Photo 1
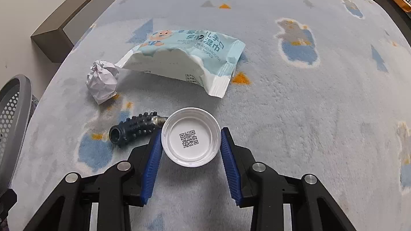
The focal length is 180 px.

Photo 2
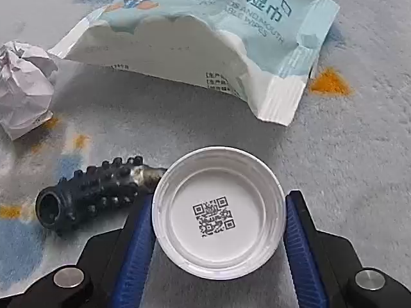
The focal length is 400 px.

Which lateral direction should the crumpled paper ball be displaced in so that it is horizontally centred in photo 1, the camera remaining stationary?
right
